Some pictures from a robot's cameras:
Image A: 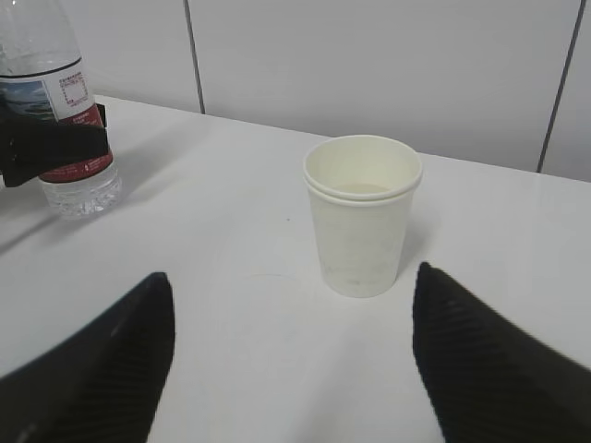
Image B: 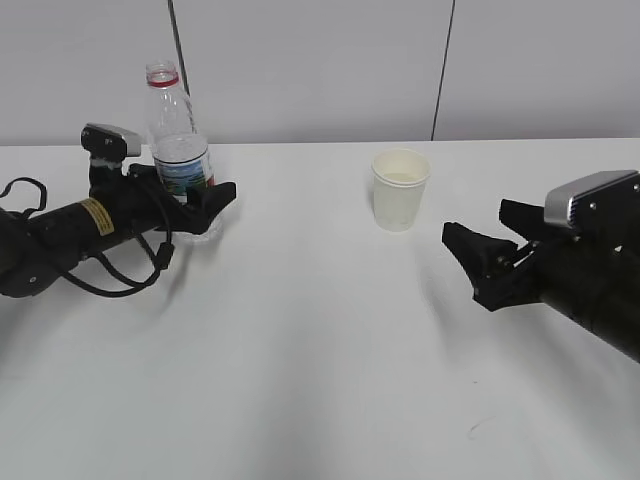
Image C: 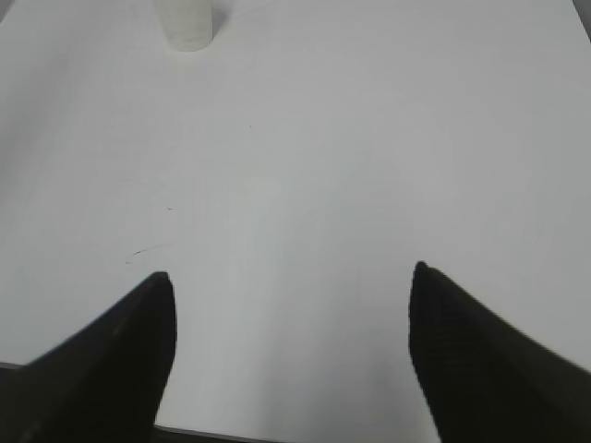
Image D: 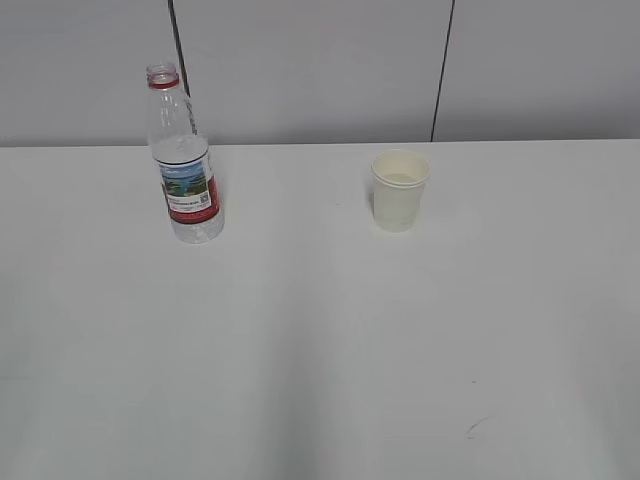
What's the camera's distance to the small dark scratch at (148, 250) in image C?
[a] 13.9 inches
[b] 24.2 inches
a
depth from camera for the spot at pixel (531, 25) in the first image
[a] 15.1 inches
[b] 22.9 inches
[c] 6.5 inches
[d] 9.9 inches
a
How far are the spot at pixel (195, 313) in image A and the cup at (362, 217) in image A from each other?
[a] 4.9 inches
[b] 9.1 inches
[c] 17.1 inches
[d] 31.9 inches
a
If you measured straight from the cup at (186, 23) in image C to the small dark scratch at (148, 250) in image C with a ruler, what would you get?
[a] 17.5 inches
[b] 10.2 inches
b
